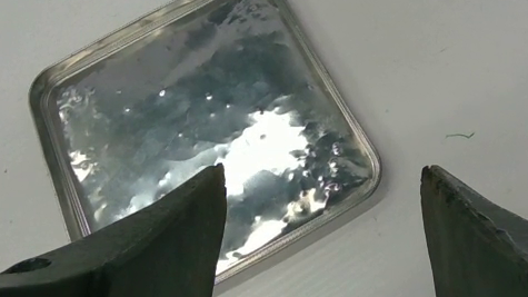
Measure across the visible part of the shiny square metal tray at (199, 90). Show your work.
True span ≈ 18.8 cm
Edge pixels: (64, 213), (325, 70)
Span in the image = √((325 - 64)² + (213 - 70)²) = 298 px
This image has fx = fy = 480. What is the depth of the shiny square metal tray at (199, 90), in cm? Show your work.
Depth = focal length · true span / span in the image = 480 · 18.8 / 298 = 30.3 cm
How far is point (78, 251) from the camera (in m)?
0.08
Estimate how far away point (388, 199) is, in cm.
28.4
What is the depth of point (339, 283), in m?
0.27
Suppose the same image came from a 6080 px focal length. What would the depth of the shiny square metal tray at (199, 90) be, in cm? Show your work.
Depth = focal length · true span / span in the image = 6080 · 18.8 / 298 = 383.6 cm
